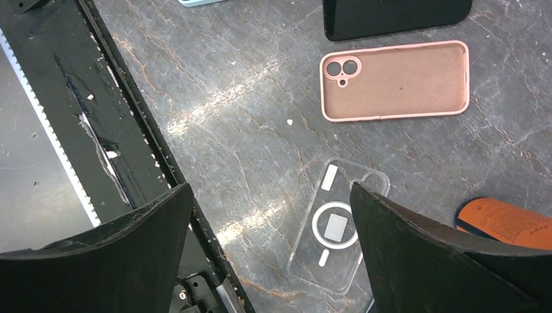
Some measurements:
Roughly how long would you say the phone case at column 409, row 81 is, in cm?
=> About 15.5 centimeters.
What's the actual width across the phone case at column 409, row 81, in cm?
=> About 7.7 centimeters.
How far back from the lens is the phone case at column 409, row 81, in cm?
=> About 30.4 centimeters.
